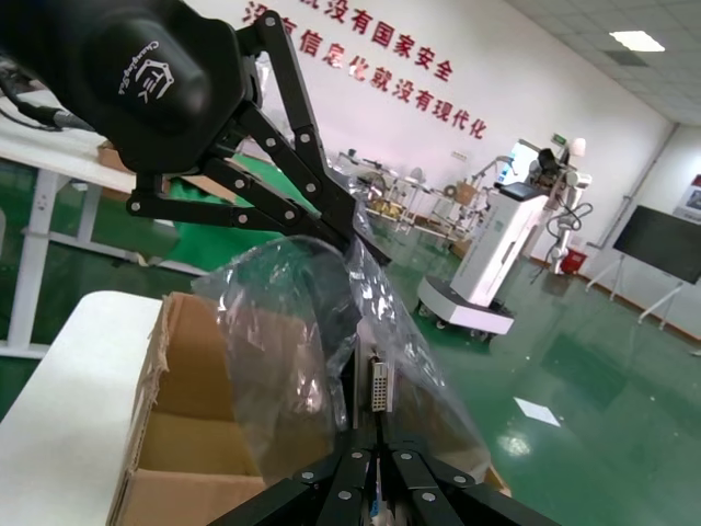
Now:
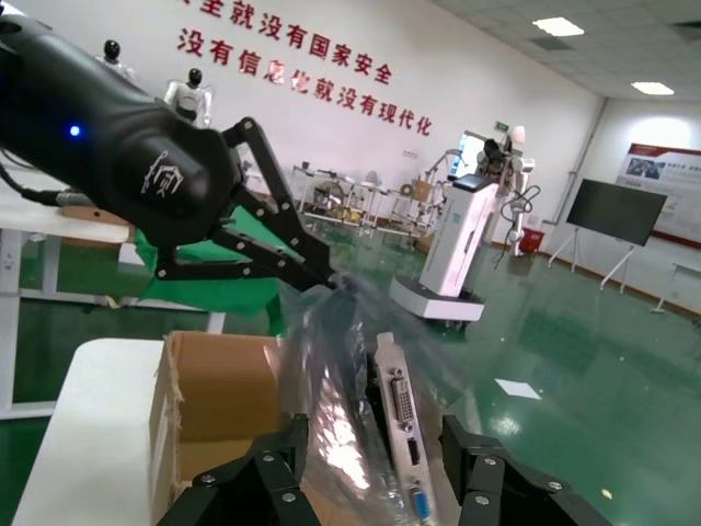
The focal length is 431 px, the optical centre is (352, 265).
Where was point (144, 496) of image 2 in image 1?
[117, 468]
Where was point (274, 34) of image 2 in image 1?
[339, 17]
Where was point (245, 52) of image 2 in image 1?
[308, 31]
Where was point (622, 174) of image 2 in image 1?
[681, 206]
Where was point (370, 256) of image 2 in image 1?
[403, 253]
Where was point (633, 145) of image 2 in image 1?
[698, 176]
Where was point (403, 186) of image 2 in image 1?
[447, 187]
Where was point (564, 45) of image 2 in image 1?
[640, 61]
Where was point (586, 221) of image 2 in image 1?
[634, 250]
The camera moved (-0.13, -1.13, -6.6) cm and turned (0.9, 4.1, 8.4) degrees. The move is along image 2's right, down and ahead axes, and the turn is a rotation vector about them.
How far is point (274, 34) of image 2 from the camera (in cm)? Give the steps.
In image 1: (339, 17)
Lens distortion: small
Corrected for the turn = (339, 17) rotated by (-0.9, -4.1, -8.4) degrees = (273, 31)
Shift in y = 31 - 34 = -3 px, too small to triangulate
Estimated depth ≈ 511.7 cm
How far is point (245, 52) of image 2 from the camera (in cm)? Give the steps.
In image 1: (308, 31)
Lens distortion: small
Corrected for the turn = (308, 31) rotated by (-0.9, -4.1, -8.4) degrees = (244, 48)
Shift in y = 48 - 52 = -4 px, too small to triangulate
Estimated depth ≈ 507.5 cm
